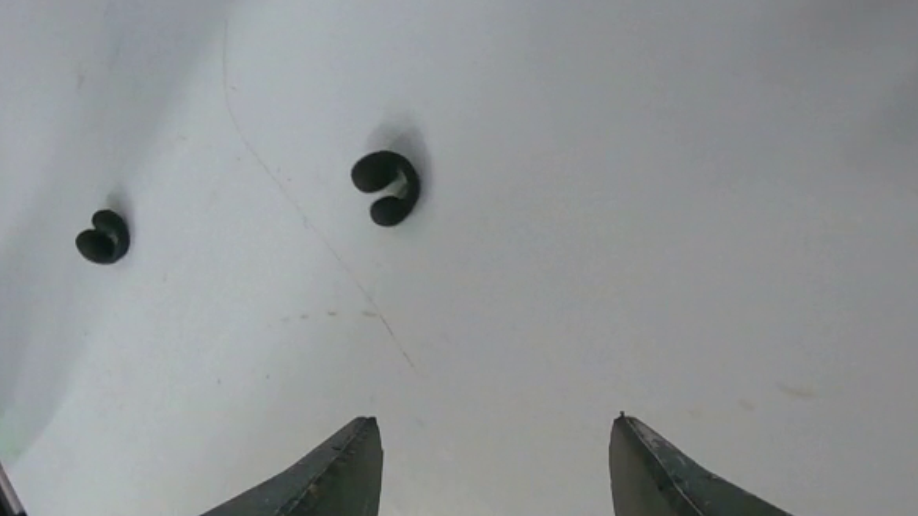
1. What lateral offset do the fingertips have to make up to be aligned with the black earbud at (x=383, y=171)? Answer in mm. Roughly is fine.
42 mm left
2. Along the approach direction, how far must the gripper still advance to reach the black earbud at (x=383, y=171)? Answer in mm. Roughly is fine.
~125 mm
